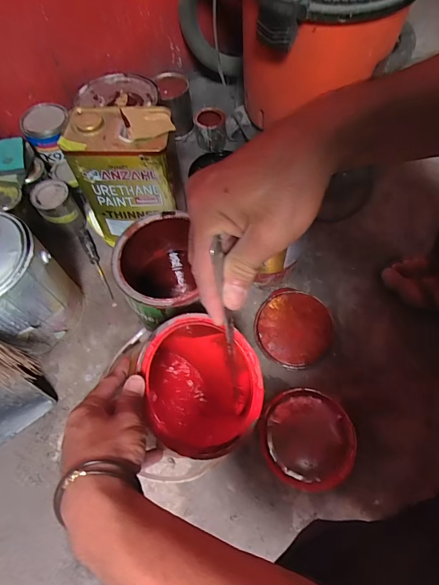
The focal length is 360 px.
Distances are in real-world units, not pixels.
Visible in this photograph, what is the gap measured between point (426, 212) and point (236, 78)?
55.6 cm

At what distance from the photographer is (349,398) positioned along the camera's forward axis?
61.2 centimetres

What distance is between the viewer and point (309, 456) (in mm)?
562

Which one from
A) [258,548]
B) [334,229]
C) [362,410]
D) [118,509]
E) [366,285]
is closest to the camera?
[118,509]

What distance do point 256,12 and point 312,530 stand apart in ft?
2.290

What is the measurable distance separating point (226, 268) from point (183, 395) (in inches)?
14.13

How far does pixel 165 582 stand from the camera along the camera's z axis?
203 mm

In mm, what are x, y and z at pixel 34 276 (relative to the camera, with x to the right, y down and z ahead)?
(-266, -23, 516)

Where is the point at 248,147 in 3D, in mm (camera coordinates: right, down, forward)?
(20, -99, 245)

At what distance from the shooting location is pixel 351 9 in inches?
20.62

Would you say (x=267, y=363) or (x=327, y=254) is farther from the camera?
(x=327, y=254)

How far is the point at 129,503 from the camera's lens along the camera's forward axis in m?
0.244

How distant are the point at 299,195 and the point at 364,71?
0.609m

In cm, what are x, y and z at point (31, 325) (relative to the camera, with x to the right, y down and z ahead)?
(-29.4, 5.2, 55.9)

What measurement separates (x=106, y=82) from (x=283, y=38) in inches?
12.68

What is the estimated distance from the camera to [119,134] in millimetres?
532

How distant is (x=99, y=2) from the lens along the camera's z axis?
0.688 metres

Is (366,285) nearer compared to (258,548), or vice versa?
(258,548)

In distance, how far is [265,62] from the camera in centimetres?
64.1

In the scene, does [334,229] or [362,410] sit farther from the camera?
[334,229]

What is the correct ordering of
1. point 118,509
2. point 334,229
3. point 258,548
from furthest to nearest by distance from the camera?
point 334,229
point 258,548
point 118,509

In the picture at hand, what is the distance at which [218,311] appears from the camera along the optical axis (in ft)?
0.915

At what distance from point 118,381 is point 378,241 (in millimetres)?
628
